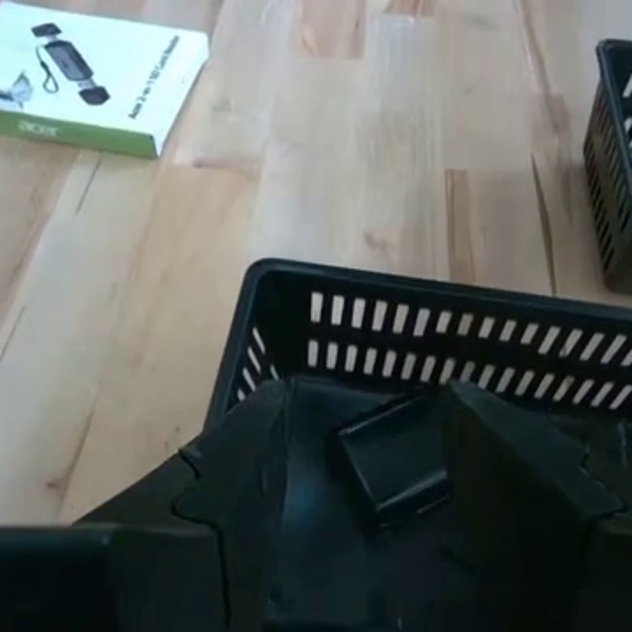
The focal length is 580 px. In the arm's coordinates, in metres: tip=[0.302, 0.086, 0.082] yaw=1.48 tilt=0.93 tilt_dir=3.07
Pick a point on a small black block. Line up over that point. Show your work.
Small black block: at (390, 467)
Spot straight below the gripper: (364, 512)
Offset right in the picture: about 0.008 m
Offset up in the picture: about 0.012 m
Picture right, in the arm's axes = (cos(yaw), sin(yaw)) = (cos(1.48), sin(1.48)) = (0.091, 0.996)
Picture up, in the arm's axes = (-sin(yaw), cos(yaw)) = (-0.996, 0.091)
Move = offset right * picture right + offset up * picture up = 0.008 * (0.091, 0.996) + 0.012 * (-0.996, 0.091) = (-0.011, 0.009) m
Goal = tip + move = (0.302, 0.086) + (-0.011, 0.009) = (0.291, 0.095) m
Length of the move = sqrt((-0.011)^2 + 0.009^2) = 0.014 m
Lined up before the move (within 0.02 m)? 0.014 < 0.02, so yes
